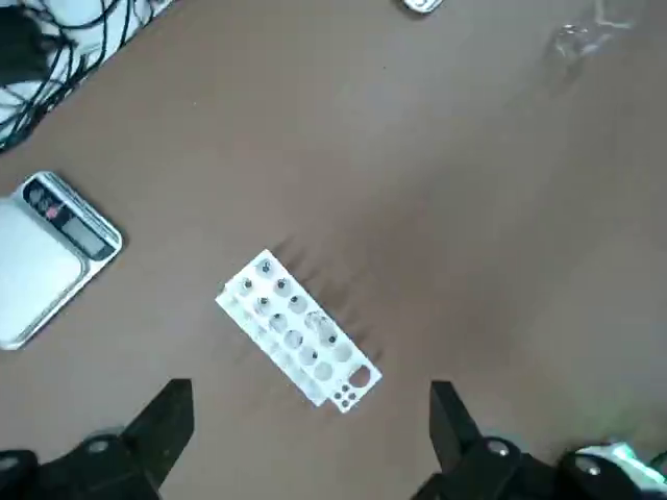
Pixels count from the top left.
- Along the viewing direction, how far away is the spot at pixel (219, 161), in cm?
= 59.5
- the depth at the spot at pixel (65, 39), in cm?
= 56.2
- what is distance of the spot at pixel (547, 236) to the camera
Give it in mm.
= 676
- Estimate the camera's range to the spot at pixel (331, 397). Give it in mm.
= 503
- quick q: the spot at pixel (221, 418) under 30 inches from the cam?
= yes
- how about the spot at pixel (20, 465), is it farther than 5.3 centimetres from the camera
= yes
